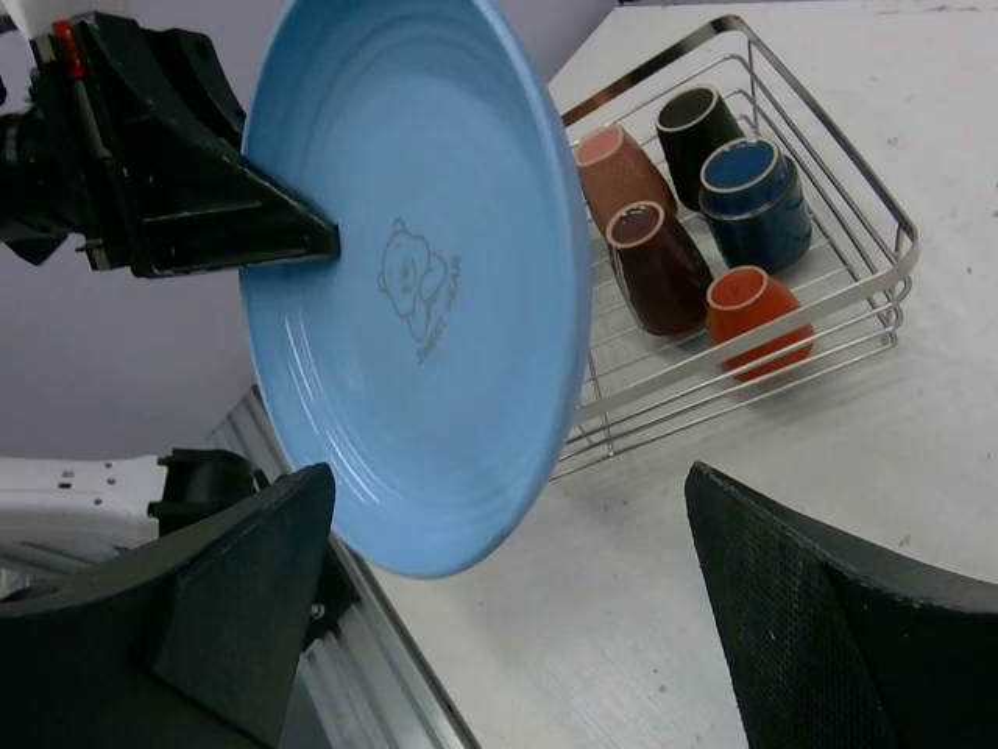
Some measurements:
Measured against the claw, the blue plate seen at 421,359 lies left.
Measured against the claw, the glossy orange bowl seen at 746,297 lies right.
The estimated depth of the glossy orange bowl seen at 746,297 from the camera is 373 mm.
